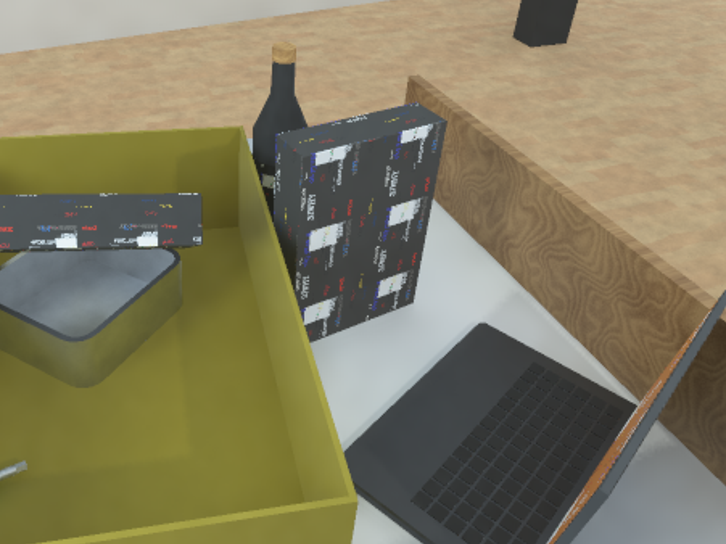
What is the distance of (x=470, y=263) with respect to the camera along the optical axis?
3.485 feet

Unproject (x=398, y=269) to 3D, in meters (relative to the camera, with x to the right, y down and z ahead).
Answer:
(0.044, -0.004, 0.913)

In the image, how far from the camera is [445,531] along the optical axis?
0.698 meters

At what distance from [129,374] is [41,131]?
6.546 ft

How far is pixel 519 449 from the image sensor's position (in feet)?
2.580

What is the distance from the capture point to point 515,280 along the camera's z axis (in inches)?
40.94

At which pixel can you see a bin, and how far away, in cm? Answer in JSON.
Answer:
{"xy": [79, 308], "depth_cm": 88.7}

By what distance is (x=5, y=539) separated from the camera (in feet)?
2.107

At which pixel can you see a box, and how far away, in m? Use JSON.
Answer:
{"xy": [356, 213], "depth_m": 0.808}

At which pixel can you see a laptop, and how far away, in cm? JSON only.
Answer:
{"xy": [506, 454], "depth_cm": 77.8}

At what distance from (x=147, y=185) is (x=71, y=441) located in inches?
15.32

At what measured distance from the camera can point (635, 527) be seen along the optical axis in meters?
0.744

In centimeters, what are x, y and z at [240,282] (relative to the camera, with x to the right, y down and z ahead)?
(-16.7, 1.4, 96.6)

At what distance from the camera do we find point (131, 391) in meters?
0.795

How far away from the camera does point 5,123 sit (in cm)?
250.3
